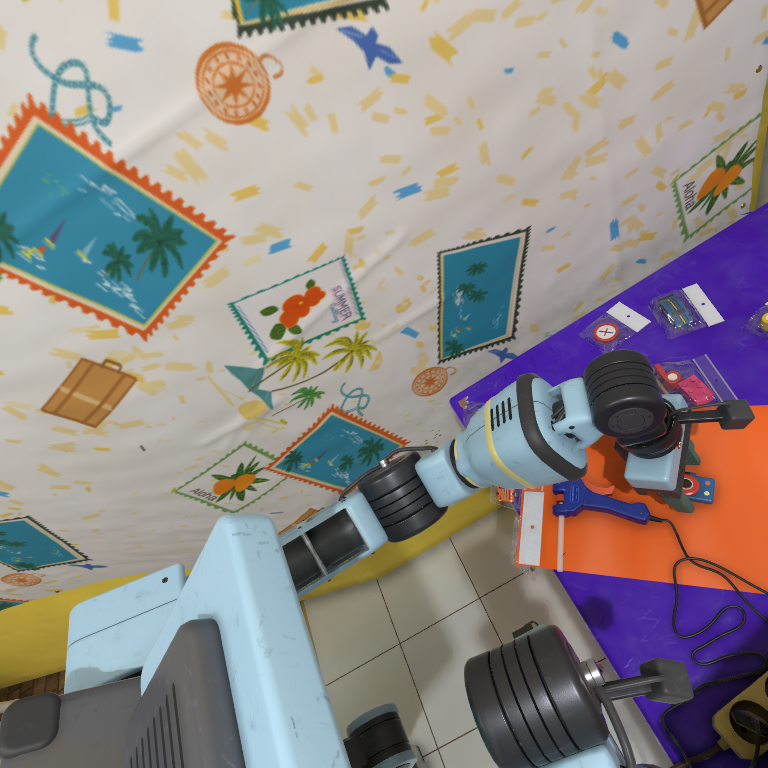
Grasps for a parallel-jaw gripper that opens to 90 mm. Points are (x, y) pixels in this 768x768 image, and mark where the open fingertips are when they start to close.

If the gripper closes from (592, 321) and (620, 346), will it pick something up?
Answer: Yes

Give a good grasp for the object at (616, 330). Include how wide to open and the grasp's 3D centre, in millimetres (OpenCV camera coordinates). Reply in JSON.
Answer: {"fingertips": [[586, 337], [626, 330]], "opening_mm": 60, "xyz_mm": [363, -81, 837]}

